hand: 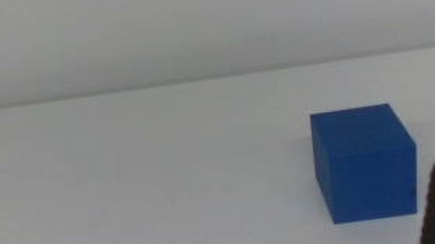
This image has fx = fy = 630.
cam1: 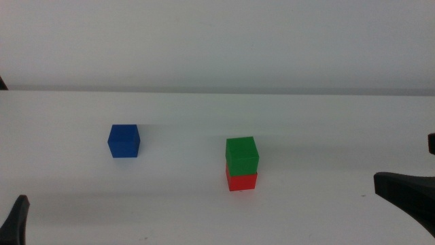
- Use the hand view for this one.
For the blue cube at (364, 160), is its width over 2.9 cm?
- Yep
